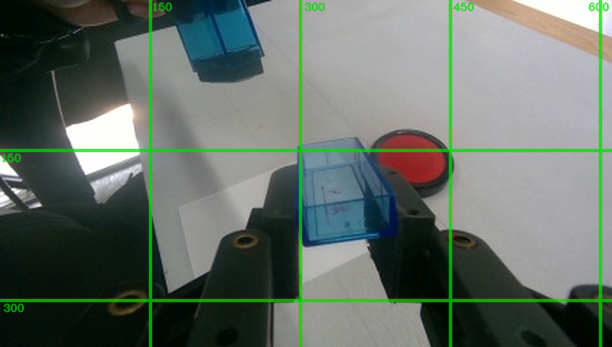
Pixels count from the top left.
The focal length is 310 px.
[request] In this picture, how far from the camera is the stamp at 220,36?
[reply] About 15.9 cm.
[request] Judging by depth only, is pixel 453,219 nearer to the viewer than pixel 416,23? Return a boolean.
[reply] True
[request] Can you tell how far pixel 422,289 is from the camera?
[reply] About 7.6 cm.
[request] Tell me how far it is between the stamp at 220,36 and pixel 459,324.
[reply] About 15.8 cm.
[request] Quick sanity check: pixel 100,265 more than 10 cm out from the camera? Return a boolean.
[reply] True
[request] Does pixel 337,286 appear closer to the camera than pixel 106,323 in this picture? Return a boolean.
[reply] False
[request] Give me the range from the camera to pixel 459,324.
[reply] About 5.6 cm.
